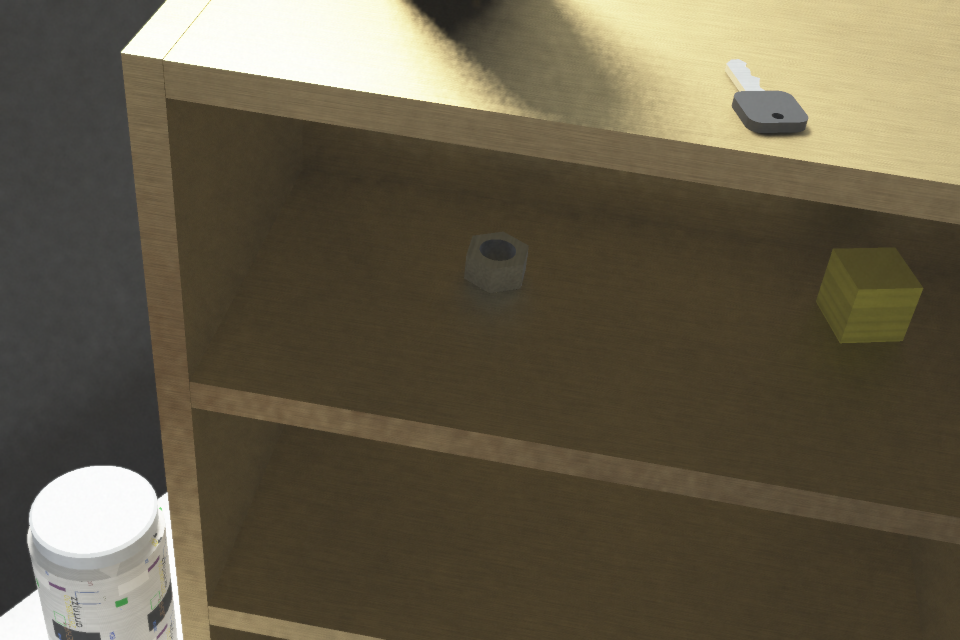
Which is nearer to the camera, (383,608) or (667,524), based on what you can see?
(383,608)

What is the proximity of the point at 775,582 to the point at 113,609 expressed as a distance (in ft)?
1.398

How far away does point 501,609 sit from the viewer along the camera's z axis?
0.585m

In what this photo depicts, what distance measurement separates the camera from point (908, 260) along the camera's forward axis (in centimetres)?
58.7

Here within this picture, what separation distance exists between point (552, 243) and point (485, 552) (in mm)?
157

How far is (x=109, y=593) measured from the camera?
783 millimetres

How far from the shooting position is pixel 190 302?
0.469m

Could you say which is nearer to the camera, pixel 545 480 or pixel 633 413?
pixel 633 413

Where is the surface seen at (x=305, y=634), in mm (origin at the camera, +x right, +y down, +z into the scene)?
(-81, 146, 573)

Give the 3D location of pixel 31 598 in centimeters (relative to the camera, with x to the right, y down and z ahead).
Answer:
(-33.3, 20.7, 91.8)

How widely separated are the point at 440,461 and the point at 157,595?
0.899ft

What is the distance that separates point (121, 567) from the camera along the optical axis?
0.779 metres

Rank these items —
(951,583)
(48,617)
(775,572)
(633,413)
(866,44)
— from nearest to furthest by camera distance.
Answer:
(866,44) < (633,413) < (951,583) < (775,572) < (48,617)

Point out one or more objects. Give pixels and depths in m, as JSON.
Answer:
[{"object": "key", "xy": [763, 104], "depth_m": 0.402}, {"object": "cube", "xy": [868, 295], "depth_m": 0.524}]

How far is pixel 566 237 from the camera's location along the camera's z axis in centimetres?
58.5

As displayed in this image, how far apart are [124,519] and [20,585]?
363 mm

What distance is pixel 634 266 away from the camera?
571mm

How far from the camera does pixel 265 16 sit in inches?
16.88
